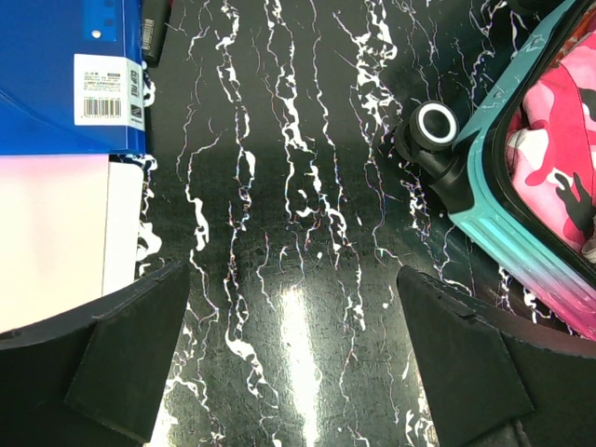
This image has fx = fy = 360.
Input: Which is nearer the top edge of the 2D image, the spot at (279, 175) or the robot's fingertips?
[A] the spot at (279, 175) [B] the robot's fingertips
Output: A
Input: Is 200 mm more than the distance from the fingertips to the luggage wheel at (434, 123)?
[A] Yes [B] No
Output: B
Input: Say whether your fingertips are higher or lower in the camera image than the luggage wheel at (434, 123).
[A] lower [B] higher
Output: A
